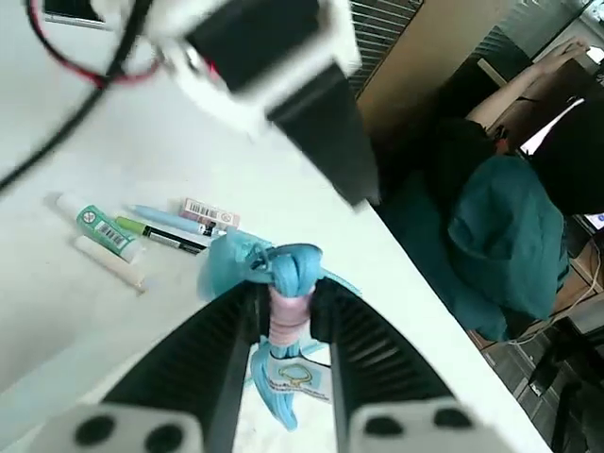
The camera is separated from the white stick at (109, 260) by 36 centimetres.
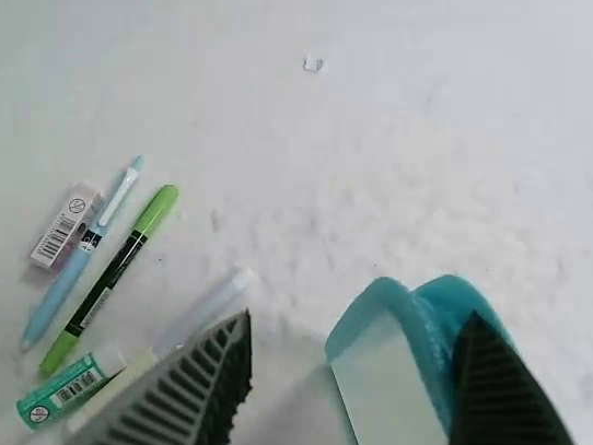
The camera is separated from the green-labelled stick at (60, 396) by 27 centimetres.
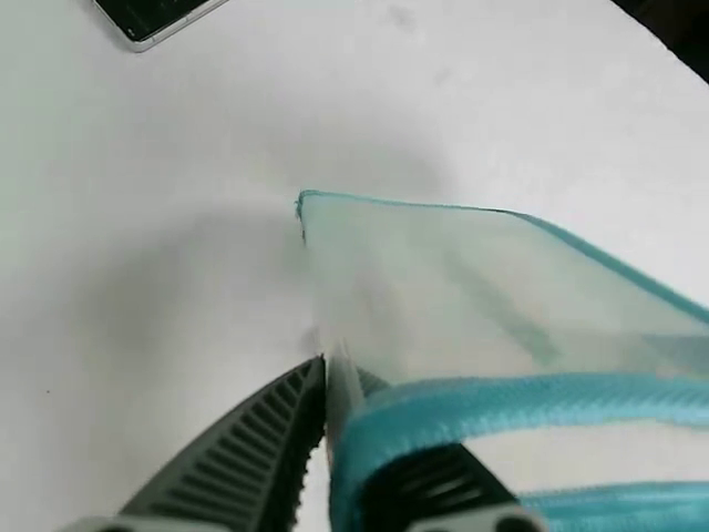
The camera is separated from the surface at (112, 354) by 31 centimetres.
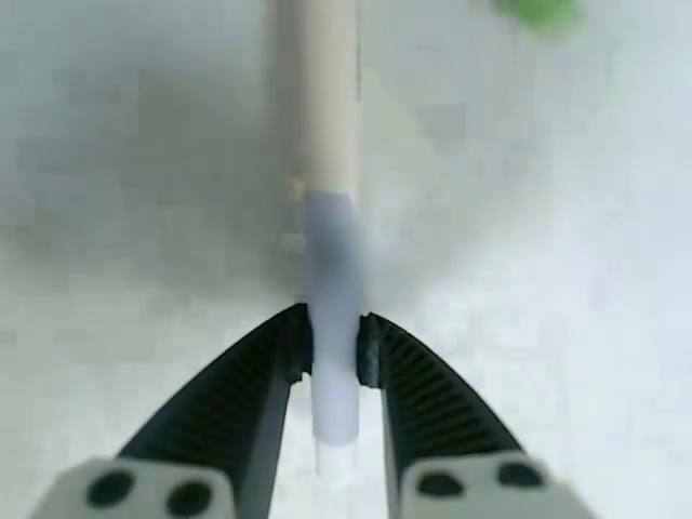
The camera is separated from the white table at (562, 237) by 16 centimetres.
